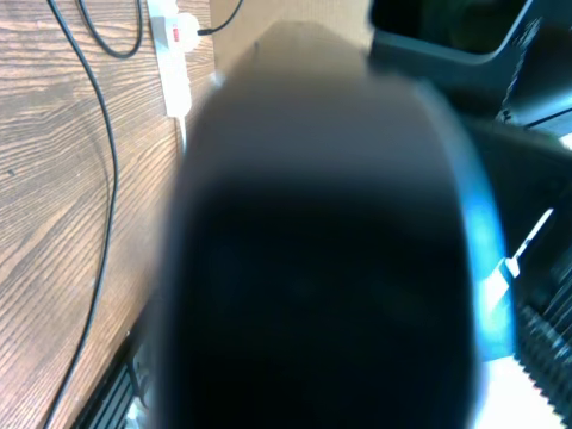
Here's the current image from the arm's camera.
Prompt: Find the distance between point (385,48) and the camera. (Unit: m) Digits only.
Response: 0.126

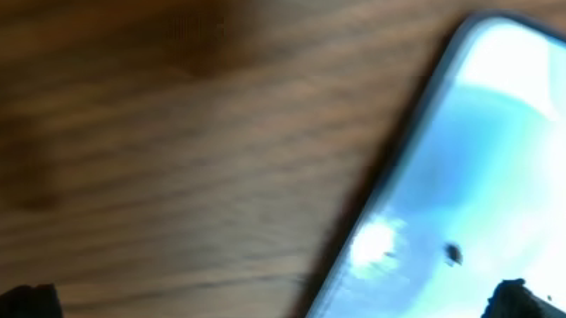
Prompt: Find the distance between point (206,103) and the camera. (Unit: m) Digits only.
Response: 0.105

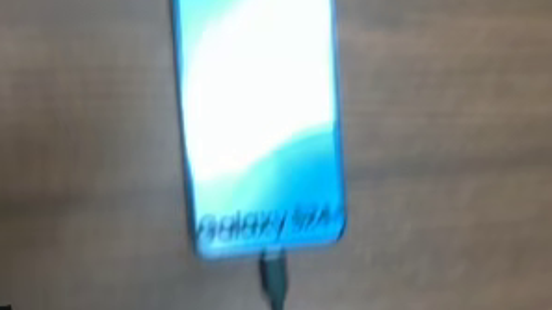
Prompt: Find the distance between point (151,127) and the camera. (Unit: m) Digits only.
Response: 0.284

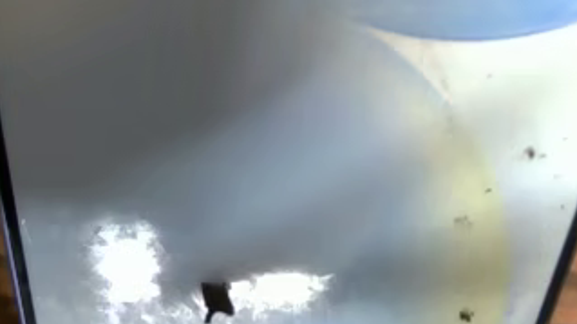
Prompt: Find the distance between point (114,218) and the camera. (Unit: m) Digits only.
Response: 0.069

